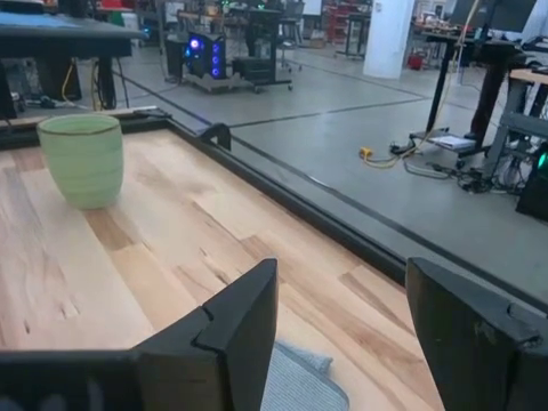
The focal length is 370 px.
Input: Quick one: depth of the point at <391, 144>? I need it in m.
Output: 3.37 meters
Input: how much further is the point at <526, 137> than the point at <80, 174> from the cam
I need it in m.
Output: 2.00 meters
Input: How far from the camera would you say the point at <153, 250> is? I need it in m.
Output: 0.42 meters
